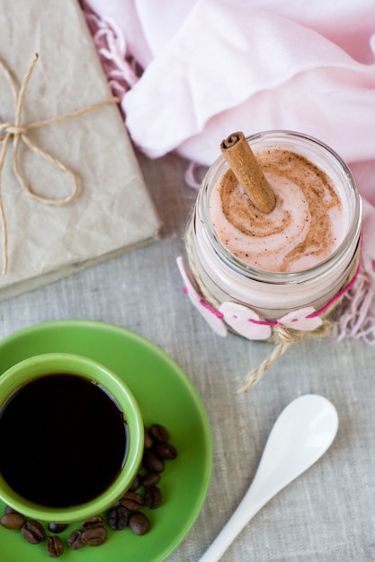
**Question:** depth from camera for the white floral decoration on ribbon near (251, 317)
Roughly is fine.
**Answer:** Approx. 554 mm.

**Question:** Which one's nearer, the white ceramic spoon near (281, 461) or the cinnamon stick near (248, 171)?
**Answer:** The cinnamon stick.

**Question:** In three-dimensional space, how far apart are the cinnamon stick near (248, 171) and the glass jar near (267, 283)? Roughly is fine.
**Answer:** Approx. 50 mm.

**Question:** Distance from camera to the glass jar near (267, 283): does it exceed 1000 mm?
**Answer:** No.

**Question:** i need the depth for the spot at pixel (111, 104)
Roughly is fine.
**Answer:** Approx. 619 mm.

**Question:** Quick one: depth of the jar rim near (308, 147)? Roughly is fine.
**Answer:** Approx. 551 mm.

**Question:** What's the camera depth reading for the spot at pixel (7, 68)? Roughly is fine.
**Answer:** Approx. 611 mm.

**Question:** How far into the scene is the spot at pixel (62, 479), counting from the camera? Roughly is fine.
**Answer:** Approx. 559 mm.

